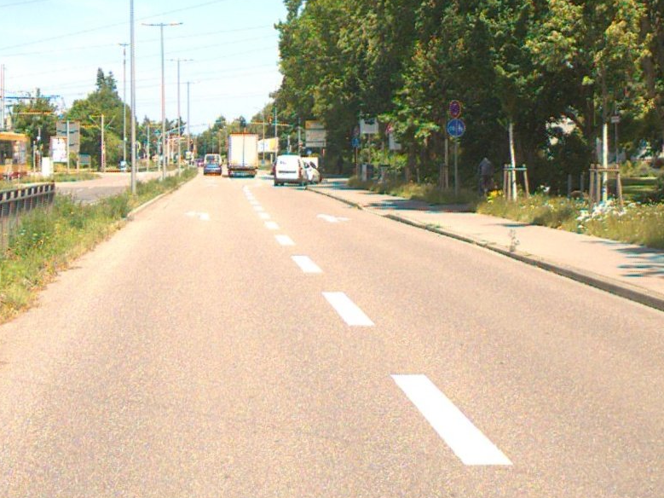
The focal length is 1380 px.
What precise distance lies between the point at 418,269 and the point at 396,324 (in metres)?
6.40

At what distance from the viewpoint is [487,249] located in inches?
949

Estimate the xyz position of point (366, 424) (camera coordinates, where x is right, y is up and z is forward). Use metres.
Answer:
(0.20, -0.97, 8.17)

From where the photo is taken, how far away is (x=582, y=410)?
8.84 meters

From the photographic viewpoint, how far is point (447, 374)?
398 inches

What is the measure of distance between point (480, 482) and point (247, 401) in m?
2.43

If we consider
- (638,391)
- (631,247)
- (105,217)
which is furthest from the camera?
(105,217)

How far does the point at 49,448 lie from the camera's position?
7223 millimetres

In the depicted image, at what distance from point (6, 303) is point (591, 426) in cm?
690

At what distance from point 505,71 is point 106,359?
93.7 ft

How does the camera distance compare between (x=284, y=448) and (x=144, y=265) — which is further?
(x=144, y=265)

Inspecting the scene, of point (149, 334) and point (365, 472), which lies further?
point (149, 334)

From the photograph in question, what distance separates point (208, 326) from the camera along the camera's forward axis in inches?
497

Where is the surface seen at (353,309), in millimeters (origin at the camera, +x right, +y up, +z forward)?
(212, -585, 14169)

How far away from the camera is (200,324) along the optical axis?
12.7m

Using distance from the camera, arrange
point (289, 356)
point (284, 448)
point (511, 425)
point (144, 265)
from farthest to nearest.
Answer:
point (144, 265) → point (289, 356) → point (511, 425) → point (284, 448)

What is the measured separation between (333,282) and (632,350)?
600 centimetres

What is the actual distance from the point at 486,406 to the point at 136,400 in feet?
7.25

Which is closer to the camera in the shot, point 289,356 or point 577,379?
point 577,379

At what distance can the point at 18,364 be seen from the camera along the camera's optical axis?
10096mm

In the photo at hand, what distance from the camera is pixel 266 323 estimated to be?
12846mm

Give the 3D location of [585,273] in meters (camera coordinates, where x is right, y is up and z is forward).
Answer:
(3.33, -0.30, 18.50)

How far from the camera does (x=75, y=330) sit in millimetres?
12128
